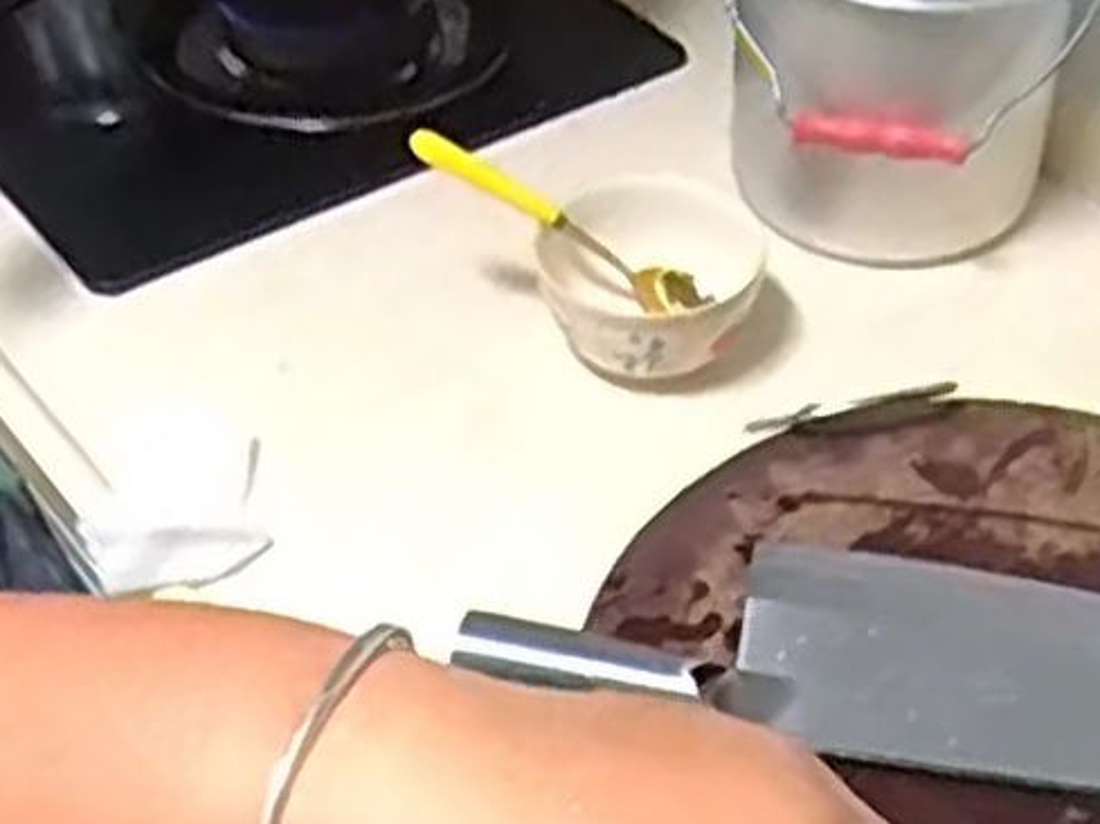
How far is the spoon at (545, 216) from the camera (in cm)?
81.8
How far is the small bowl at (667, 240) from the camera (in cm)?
82.2
